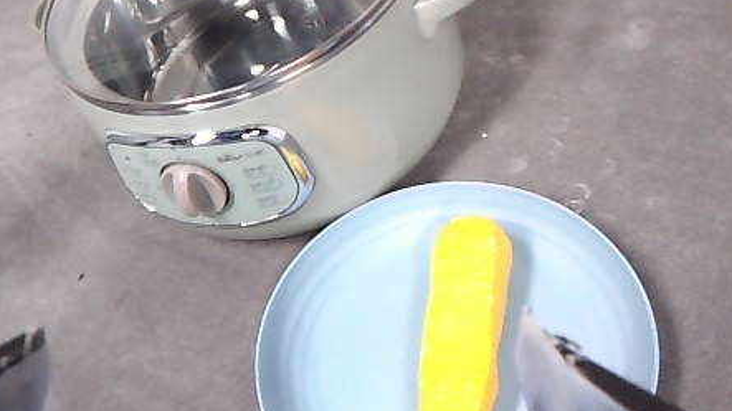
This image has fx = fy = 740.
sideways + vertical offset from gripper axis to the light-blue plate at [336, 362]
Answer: Move 2.5 centimeters to the right and 15.8 centimeters down.
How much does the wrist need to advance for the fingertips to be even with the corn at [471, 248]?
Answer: Approximately 24.6 centimeters.
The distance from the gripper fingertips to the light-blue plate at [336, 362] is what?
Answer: 29.4 centimeters in a straight line.
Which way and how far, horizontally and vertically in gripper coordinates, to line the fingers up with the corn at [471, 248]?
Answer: To center the corn at [471, 248] on the tool axis, the gripper moves 9.4 centimeters to the right and 8.9 centimeters down.
